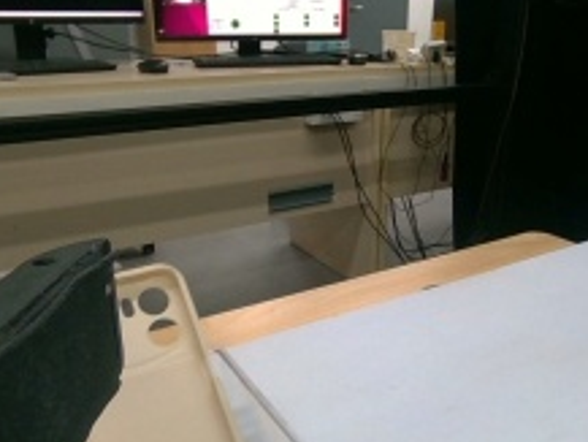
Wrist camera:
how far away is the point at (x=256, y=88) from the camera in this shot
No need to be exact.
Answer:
about 1.6 metres
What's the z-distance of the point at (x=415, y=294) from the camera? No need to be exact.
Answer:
about 0.6 metres
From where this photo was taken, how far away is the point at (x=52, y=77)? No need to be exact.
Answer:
about 1.4 metres
